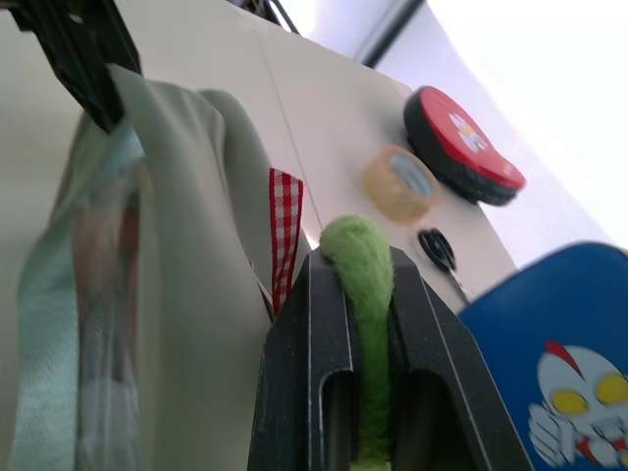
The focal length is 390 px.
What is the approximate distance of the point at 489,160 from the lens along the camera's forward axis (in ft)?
2.088

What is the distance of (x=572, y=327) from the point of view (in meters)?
0.311

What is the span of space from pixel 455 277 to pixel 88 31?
456 mm

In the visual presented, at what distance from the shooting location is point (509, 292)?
36.1cm

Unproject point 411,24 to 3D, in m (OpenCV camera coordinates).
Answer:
(0.292, -0.608, 1.112)

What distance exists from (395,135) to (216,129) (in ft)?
1.760

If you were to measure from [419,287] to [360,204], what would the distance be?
0.417m

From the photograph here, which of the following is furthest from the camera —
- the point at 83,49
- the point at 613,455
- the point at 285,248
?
the point at 613,455

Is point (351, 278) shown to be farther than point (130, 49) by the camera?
No

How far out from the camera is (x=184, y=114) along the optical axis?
0.158 metres

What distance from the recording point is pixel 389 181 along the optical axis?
1.568ft

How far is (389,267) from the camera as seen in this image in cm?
7.1

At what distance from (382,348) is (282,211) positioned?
1.77 inches

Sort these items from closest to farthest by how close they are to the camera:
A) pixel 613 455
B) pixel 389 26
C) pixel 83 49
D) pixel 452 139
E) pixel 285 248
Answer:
pixel 285 248 < pixel 83 49 < pixel 613 455 < pixel 452 139 < pixel 389 26

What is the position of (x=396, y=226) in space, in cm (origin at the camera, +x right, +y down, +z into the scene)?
(11.1, -1.2, 49.9)

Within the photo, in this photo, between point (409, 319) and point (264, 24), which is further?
point (264, 24)

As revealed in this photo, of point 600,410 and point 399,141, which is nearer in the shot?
point 600,410

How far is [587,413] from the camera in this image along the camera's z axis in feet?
0.962

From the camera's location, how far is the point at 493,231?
0.650 metres

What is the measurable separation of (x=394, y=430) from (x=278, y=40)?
0.654 m

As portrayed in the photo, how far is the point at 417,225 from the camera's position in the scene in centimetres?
52.6

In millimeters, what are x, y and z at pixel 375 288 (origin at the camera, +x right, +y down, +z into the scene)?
(11, 9, 66)

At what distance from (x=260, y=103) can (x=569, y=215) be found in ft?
2.124
